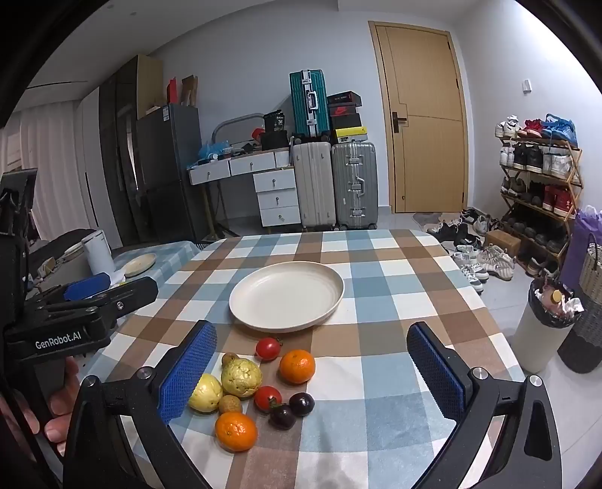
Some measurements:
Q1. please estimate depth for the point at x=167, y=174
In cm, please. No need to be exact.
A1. 181 cm.

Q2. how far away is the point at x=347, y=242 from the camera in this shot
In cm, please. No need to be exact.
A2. 61 cm.

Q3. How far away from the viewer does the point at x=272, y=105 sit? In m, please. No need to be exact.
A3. 1.94 m.

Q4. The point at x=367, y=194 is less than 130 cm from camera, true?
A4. No.

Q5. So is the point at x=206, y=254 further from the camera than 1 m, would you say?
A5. No.

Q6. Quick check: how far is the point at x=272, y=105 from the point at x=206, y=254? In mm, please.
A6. 2025 mm.

